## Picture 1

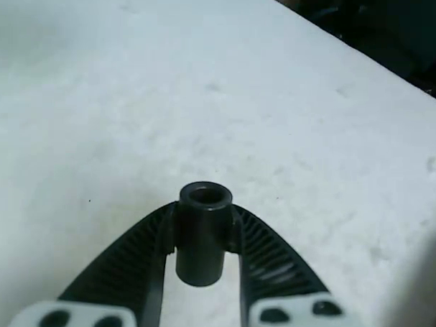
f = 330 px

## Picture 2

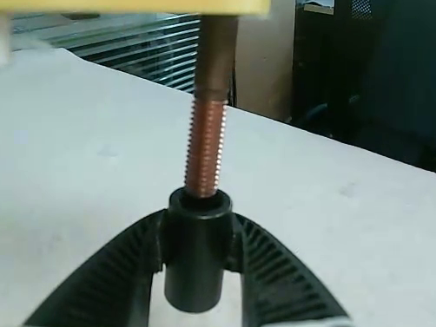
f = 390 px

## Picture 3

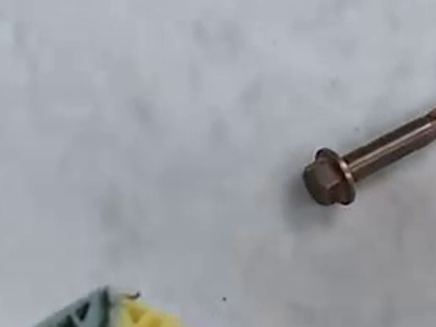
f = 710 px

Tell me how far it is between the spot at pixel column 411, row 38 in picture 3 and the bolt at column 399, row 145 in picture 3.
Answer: The segment joining the spot at pixel column 411, row 38 in picture 3 and the bolt at column 399, row 145 in picture 3 has a length of 43 millimeters.
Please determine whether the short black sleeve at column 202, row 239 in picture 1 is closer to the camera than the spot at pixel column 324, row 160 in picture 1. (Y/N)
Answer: Y
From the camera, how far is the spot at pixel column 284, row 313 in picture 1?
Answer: Looking through the camera, the spot at pixel column 284, row 313 in picture 1 is about 78 millimeters away.
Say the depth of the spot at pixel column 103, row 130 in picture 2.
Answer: From where the picture was taken, the spot at pixel column 103, row 130 in picture 2 is about 450 millimeters away.
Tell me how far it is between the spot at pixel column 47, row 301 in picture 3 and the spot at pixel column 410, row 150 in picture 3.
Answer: The distance from the spot at pixel column 47, row 301 in picture 3 to the spot at pixel column 410, row 150 in picture 3 is 123 millimeters.
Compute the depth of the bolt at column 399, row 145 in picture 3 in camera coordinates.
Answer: Measured from the camera, the bolt at column 399, row 145 in picture 3 is 227 millimeters away.
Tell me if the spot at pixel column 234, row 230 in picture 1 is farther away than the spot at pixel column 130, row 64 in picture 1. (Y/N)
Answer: N
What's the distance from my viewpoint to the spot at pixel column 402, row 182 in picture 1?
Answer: Looking through the camera, the spot at pixel column 402, row 182 in picture 1 is about 279 millimeters away.
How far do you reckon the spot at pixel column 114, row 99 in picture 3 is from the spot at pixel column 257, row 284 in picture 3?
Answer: The estimated distance from the spot at pixel column 257, row 284 in picture 3 to the spot at pixel column 114, row 99 in picture 3 is 76 millimeters.
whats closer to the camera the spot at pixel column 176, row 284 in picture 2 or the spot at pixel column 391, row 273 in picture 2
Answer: Between the spot at pixel column 176, row 284 in picture 2 and the spot at pixel column 391, row 273 in picture 2, the one that comes first in depth is the spot at pixel column 176, row 284 in picture 2.
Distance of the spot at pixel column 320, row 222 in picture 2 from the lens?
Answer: The distance between the lens and the spot at pixel column 320, row 222 in picture 2 is 337 millimeters.
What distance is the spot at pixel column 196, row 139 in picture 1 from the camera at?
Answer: The camera is separated from the spot at pixel column 196, row 139 in picture 1 by 255 millimeters.
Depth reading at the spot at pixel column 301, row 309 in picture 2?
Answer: The range from the camera to the spot at pixel column 301, row 309 in picture 2 is 88 millimeters.
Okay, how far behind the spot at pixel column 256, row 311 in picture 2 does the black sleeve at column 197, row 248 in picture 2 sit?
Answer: From the viewpoint, the black sleeve at column 197, row 248 in picture 2 is farther than the spot at pixel column 256, row 311 in picture 2 by approximately 31 millimeters.
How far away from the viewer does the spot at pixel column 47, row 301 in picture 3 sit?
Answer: From the lens, the spot at pixel column 47, row 301 in picture 3 is about 220 millimeters away.
